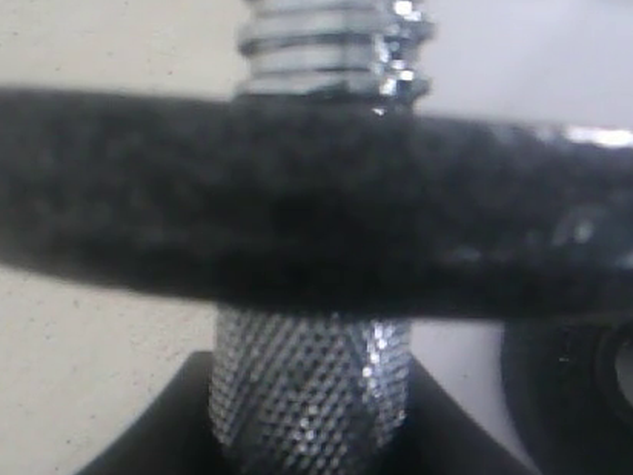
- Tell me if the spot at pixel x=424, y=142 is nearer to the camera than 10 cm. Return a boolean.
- true
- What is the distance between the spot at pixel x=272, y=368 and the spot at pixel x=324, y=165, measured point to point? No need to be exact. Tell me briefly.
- 3 cm
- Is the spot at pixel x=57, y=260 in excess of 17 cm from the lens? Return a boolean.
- false
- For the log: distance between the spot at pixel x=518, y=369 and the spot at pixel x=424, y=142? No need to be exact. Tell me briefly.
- Estimated: 18 cm.
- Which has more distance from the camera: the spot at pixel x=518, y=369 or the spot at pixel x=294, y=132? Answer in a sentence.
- My answer is the spot at pixel x=518, y=369.
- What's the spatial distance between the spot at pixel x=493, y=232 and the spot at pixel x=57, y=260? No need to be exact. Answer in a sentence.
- I'd say 4 cm.
